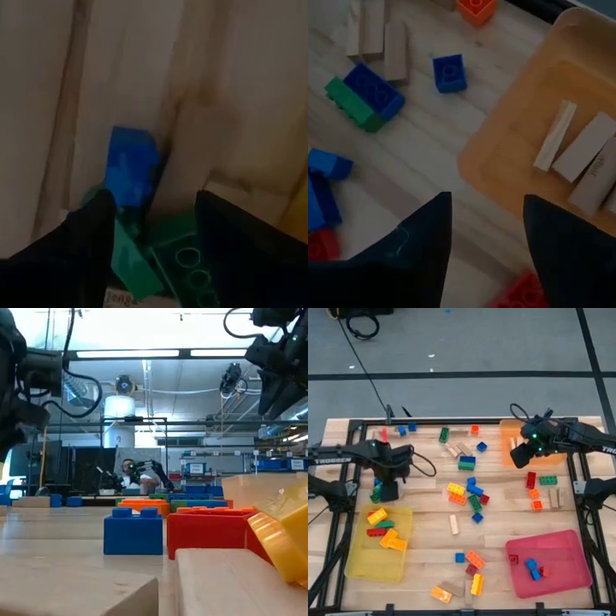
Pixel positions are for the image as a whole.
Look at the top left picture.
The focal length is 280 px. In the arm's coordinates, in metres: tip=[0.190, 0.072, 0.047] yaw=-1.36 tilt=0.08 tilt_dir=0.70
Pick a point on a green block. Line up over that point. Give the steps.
Green block: pixel (158, 256)
Going straight down, the gripper lands at: (156, 174)
Error right in the image: about 0.001 m
Error up in the image: about -0.041 m
Image right, in the arm's axes = (cos(yaw), sin(yaw)) = (cos(-1.36), sin(-1.36)) = (0.209, -0.978)
Image up, in the arm's axes = (-sin(yaw), cos(yaw)) = (0.978, 0.209)
Move = error right * image right + error up * image up = 0.001 * (0.209, -0.978) + (-0.041) * (0.978, 0.209) = (-0.040, -0.010) m
Goal = tip + move = (0.190, 0.072) + (-0.040, -0.010) = (0.150, 0.062) m
Length of the move = sqrt((-0.040)^2 + (-0.010)^2) = 0.041 m
Lined up to begin with (within 0.02 m)? 0.041 >= 0.02, so no
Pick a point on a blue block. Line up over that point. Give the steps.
Blue block: pixel (132, 167)
Going straight down, the gripper lands at: (156, 174)
Error right in the image: about -0.012 m
Error up in the image: about 0.006 m
Image right, in the arm's axes = (cos(yaw), sin(yaw)) = (cos(-1.36), sin(-1.36)) = (0.209, -0.978)
Image up, in the arm's axes = (-sin(yaw), cos(yaw)) = (0.978, 0.209)
Move = error right * image right + error up * image up = -0.012 * (0.209, -0.978) + 0.006 * (0.978, 0.209) = (0.003, 0.013) m
Goal = tip + move = (0.190, 0.072) + (0.003, 0.013) = (0.193, 0.085) m
Length of the move = sqrt(0.003^2 + 0.013^2) = 0.013 m
Lined up to begin with (within 0.02 m)? 0.013 < 0.02, so yes
